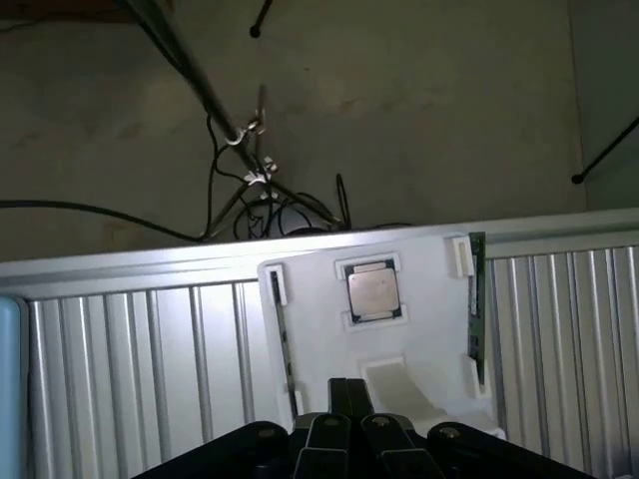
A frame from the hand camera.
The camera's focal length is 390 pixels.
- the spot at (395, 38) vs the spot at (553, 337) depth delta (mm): 894
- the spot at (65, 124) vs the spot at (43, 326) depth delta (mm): 858
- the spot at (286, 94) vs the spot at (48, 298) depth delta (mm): 891
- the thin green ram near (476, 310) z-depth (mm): 351
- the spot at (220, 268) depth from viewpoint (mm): 362
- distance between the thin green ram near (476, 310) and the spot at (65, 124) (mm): 1338
